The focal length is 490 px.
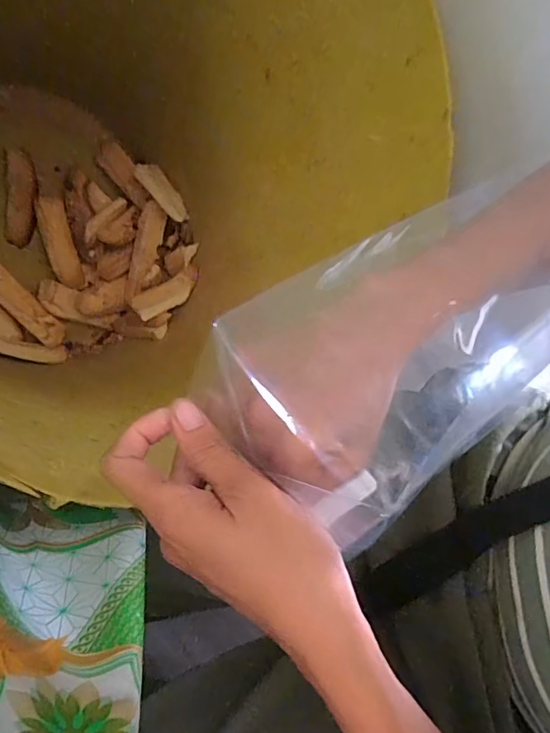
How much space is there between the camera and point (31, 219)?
712 mm

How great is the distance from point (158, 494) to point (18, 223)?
0.646 meters

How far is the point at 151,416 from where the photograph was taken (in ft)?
0.760

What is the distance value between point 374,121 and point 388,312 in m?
0.266

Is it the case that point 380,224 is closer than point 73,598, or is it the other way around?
point 73,598

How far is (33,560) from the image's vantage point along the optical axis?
0.888ft

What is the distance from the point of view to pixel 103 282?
736mm

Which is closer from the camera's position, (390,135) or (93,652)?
(93,652)

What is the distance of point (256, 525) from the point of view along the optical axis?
19.2 cm

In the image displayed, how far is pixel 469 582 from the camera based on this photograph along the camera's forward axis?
0.330 meters

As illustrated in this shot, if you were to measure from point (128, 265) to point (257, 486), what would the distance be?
2.022 ft

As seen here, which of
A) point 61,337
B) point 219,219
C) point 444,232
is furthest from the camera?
point 61,337

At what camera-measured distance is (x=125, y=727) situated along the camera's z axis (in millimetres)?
178

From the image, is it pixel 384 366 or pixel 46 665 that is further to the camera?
pixel 384 366

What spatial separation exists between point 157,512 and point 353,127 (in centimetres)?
40.5

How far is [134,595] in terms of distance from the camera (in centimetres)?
25.2

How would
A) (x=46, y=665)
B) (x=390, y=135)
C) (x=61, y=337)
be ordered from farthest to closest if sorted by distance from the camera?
(x=61, y=337) → (x=390, y=135) → (x=46, y=665)

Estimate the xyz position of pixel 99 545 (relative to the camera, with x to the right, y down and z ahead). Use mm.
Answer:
(-112, 114, 289)

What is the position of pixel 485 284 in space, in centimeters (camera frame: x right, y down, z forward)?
(12.3, -4.5, 32.1)

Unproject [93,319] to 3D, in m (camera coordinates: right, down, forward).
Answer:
(-0.281, -0.066, 0.748)

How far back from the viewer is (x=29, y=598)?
23.5 centimetres

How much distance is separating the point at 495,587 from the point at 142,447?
25.2cm

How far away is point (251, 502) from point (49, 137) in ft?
2.246
